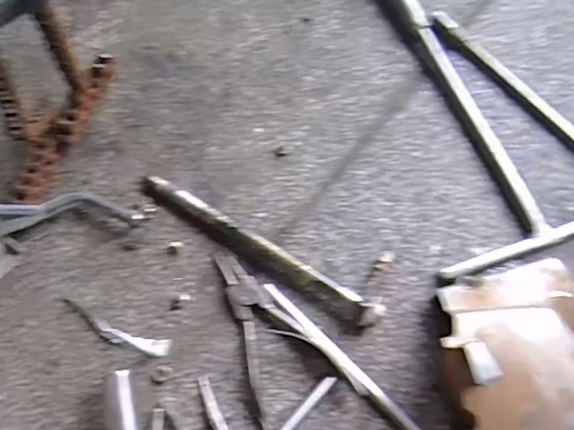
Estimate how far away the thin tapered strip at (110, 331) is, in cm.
45.9
